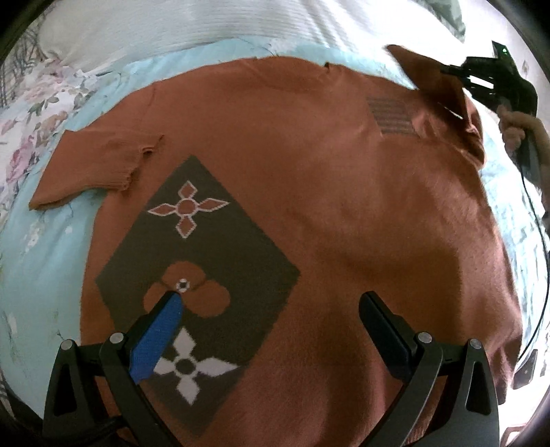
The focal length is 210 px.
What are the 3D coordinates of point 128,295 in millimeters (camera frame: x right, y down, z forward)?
(-113, 52, 136)

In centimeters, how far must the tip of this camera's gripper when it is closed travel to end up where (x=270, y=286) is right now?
2.2

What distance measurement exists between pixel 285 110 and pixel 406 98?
23.7 cm

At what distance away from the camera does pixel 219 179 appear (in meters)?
0.191

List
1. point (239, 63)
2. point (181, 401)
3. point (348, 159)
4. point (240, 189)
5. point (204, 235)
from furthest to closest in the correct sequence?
point (239, 63) → point (348, 159) → point (240, 189) → point (204, 235) → point (181, 401)

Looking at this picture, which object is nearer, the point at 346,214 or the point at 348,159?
the point at 346,214

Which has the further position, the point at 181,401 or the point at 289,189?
the point at 289,189

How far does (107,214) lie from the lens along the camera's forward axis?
164mm

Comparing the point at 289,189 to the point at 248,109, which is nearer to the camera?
the point at 289,189

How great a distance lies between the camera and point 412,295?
143 millimetres

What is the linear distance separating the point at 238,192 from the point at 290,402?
0.571ft

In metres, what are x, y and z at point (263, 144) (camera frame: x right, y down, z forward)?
(-0.007, -0.092, 0.215)

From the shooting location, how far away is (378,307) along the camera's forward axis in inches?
3.49

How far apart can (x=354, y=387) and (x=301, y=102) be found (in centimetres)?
32.4

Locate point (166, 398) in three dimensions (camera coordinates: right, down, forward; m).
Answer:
(-0.074, 0.120, 0.101)

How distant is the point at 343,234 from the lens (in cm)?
17.5

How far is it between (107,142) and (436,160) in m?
0.443

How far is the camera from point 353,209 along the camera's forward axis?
188mm

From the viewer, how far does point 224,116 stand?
0.752ft

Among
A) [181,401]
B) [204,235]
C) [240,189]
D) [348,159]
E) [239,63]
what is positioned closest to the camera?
[181,401]

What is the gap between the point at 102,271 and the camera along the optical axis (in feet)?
0.464

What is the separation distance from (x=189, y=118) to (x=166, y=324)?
0.238 metres

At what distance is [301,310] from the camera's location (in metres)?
0.144

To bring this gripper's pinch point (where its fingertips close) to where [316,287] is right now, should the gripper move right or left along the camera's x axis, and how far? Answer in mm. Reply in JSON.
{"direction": "right", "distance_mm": 35}

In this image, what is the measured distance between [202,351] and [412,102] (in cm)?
45.0

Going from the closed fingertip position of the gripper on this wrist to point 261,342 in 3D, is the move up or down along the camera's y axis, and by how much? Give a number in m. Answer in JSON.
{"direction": "down", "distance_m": 0.042}

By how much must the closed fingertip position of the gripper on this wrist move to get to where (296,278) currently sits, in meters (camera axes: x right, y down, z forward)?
(0.020, 0.001, 0.025)
